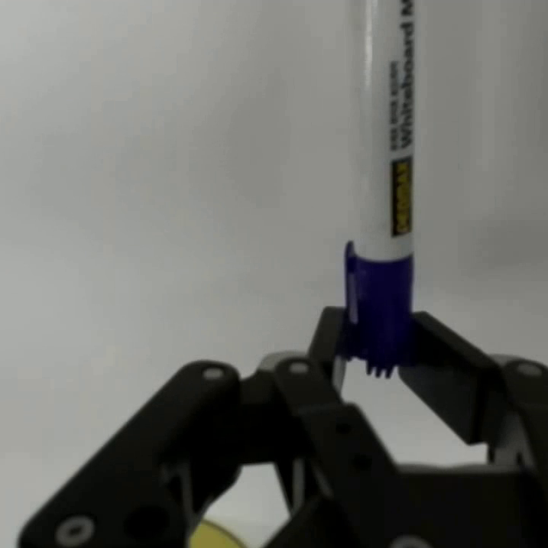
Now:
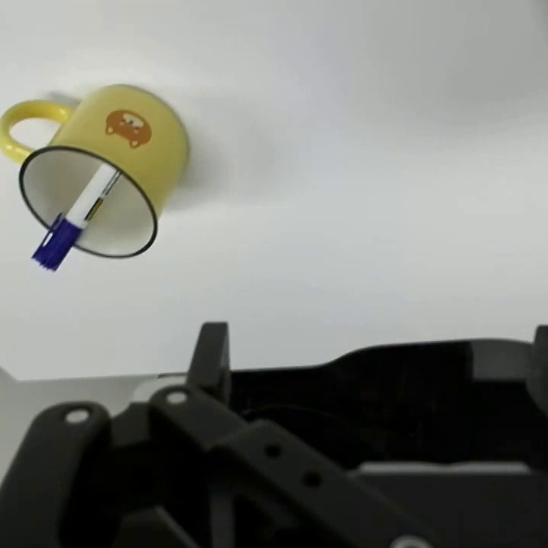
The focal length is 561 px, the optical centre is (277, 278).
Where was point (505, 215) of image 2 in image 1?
out of view
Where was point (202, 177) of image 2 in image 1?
out of view
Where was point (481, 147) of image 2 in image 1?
out of view
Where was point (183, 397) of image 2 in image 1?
on the gripper
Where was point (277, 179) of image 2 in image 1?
out of view
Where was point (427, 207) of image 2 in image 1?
out of view
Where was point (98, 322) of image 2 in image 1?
out of view
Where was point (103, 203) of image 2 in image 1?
out of view
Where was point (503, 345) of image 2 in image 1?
out of view
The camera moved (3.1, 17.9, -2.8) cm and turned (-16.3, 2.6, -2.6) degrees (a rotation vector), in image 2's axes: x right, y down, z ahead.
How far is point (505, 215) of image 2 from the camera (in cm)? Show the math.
Match in image 1: out of view, so can't triangulate
Depth by eye ≈ 42.3 cm
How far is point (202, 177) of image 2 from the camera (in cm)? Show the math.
Match in image 1: out of view, so can't triangulate
Depth by eye ≈ 45.4 cm
